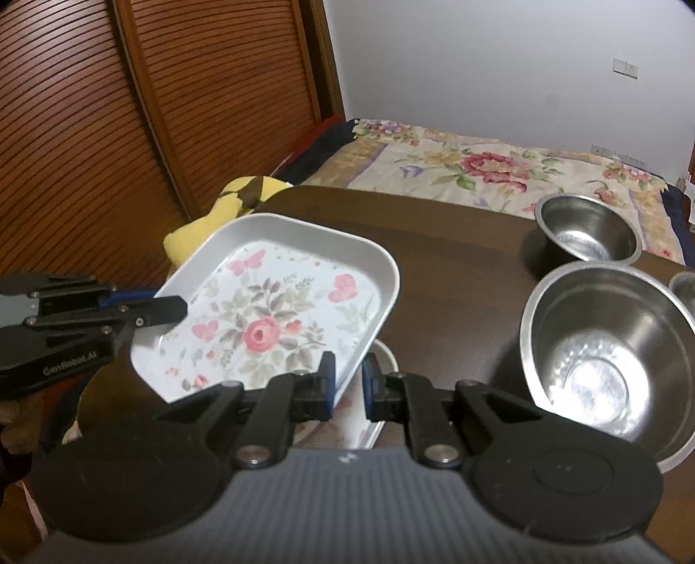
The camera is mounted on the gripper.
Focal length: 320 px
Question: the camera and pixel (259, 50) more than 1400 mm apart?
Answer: No

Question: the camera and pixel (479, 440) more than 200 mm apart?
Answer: No

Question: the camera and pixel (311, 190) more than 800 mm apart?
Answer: No

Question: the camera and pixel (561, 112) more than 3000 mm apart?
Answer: No

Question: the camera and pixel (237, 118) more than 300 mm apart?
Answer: Yes

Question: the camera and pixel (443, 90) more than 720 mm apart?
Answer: Yes

